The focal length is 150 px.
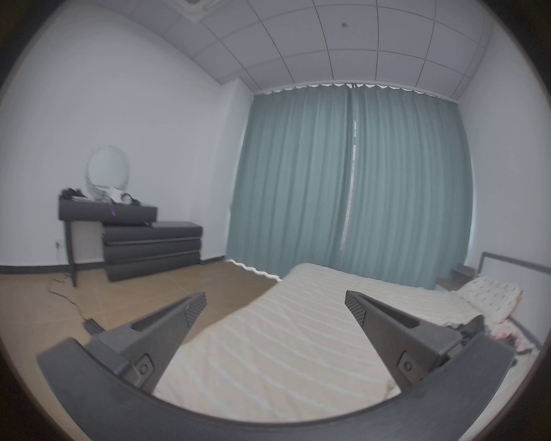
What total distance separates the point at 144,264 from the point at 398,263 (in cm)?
264.0

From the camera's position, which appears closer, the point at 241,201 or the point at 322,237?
the point at 322,237

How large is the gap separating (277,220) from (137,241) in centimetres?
158.7

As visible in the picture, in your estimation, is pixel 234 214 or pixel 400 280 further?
pixel 234 214

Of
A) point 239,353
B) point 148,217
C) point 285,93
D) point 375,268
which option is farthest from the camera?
point 285,93

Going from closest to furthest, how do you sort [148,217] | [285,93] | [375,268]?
1. [148,217]
2. [375,268]
3. [285,93]

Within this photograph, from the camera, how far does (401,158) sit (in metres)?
1.253

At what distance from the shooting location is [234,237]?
2143 mm

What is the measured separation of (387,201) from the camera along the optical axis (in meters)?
1.352

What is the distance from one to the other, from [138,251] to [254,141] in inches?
77.77

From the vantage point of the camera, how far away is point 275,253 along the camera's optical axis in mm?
1914

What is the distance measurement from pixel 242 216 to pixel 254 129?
1.308 meters

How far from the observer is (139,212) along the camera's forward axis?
111.9 cm

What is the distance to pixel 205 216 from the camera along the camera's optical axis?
70.04 inches

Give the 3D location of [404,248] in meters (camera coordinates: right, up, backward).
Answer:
(1.385, -0.298, -1.265)

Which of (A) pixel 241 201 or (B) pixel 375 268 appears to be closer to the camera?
(B) pixel 375 268

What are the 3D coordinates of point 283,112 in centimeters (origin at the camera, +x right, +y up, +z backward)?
(12.5, 150.4, -180.6)

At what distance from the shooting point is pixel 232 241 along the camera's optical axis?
2161mm

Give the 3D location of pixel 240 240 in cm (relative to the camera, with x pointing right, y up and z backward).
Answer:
(-49.7, -29.1, -211.4)

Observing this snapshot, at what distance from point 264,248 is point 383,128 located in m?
2.120

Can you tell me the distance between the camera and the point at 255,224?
6.588ft

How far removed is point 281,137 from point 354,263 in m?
1.807

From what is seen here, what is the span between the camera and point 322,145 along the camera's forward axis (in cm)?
162.0
